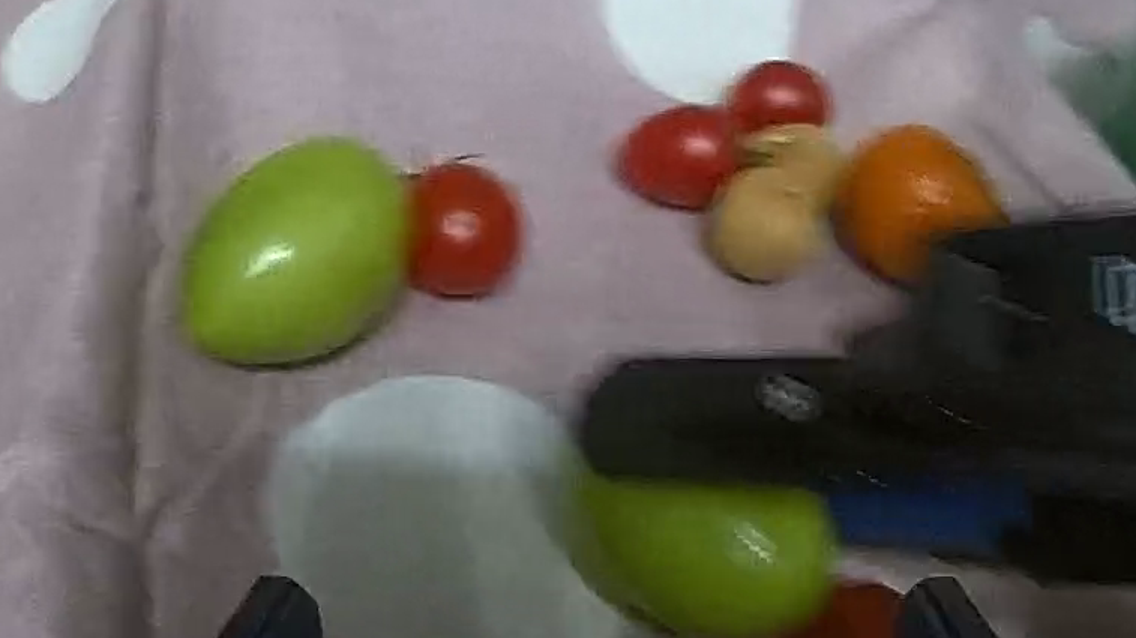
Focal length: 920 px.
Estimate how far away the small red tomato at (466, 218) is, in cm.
19.3
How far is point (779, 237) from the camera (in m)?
0.207
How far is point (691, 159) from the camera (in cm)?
21.6
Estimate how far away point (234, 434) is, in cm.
14.8
